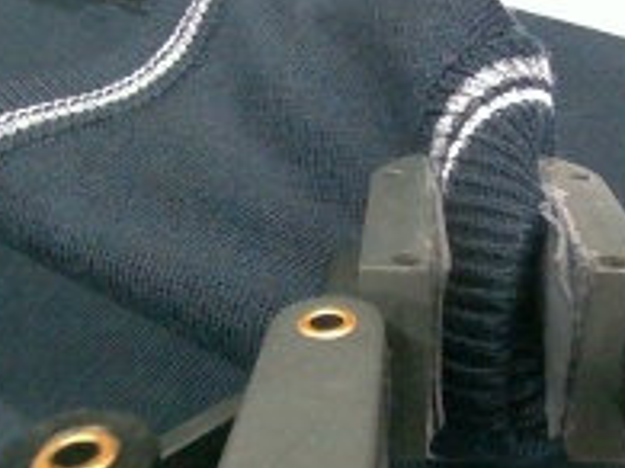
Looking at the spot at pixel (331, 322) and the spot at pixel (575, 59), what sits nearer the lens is the spot at pixel (331, 322).
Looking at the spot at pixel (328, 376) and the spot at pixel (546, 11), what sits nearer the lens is the spot at pixel (328, 376).
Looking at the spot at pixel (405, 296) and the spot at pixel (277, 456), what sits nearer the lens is the spot at pixel (277, 456).
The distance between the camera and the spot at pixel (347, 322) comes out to 0.075 m.
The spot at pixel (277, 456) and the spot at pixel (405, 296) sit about 0.029 m from each other.
